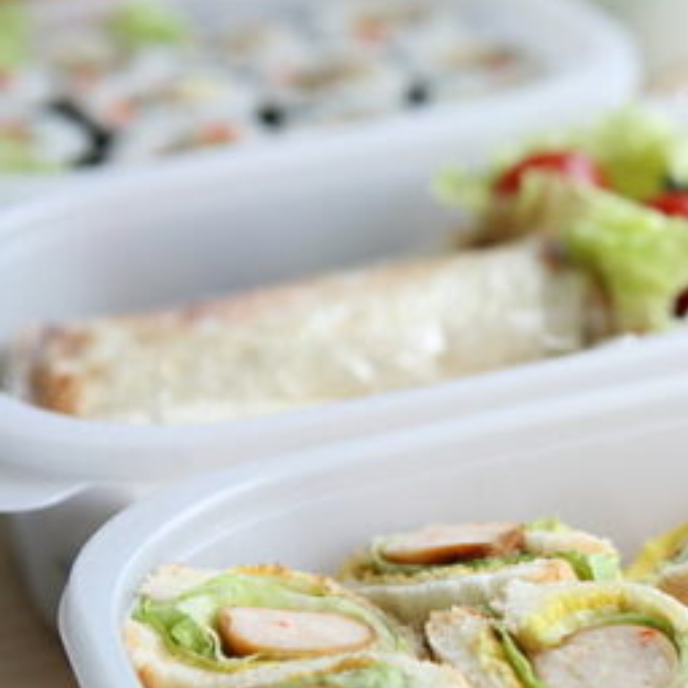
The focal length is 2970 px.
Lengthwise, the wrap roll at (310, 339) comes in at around 126 mm.
